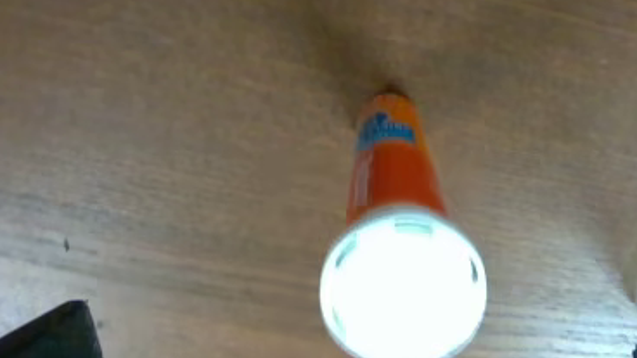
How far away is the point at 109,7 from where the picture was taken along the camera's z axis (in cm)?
24.3

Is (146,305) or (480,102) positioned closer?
(480,102)

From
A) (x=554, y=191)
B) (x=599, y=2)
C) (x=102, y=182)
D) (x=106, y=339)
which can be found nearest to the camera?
(x=599, y=2)

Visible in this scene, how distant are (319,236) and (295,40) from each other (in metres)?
0.092

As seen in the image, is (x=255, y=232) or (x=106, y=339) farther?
(x=106, y=339)

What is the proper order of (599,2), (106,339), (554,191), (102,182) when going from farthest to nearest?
(106,339)
(102,182)
(554,191)
(599,2)

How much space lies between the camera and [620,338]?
0.888 feet

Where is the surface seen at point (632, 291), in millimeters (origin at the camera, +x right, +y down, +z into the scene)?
(152, 55, 262)

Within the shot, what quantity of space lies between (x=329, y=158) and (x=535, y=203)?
0.319ft

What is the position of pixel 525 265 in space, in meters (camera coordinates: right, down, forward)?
(0.099, 0.041, 0.263)

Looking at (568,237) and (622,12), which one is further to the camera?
(568,237)

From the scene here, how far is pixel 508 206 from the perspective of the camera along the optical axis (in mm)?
254

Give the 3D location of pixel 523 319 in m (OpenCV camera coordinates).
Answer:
(0.101, 0.069, 0.273)

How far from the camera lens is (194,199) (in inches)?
10.59

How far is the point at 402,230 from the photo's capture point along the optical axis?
0.365 ft

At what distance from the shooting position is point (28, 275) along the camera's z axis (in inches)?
11.43

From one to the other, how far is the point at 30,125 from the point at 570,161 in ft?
0.800

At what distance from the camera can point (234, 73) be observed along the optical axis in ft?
0.813

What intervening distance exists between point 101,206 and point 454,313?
0.204m

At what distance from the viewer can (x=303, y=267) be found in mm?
276

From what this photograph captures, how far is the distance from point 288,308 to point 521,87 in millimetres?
153

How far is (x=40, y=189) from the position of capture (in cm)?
27.4

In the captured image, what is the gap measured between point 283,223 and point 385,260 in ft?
0.520
